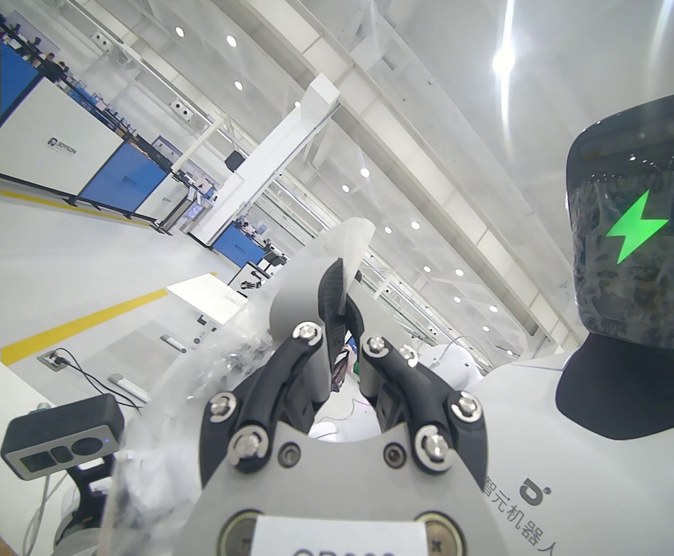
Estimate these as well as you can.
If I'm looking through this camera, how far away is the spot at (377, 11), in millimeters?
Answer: about 5991 millimeters
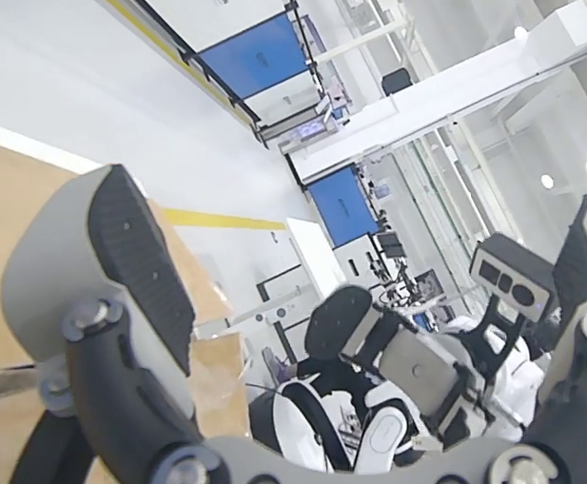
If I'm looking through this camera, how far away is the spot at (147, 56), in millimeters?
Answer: about 3143 millimeters
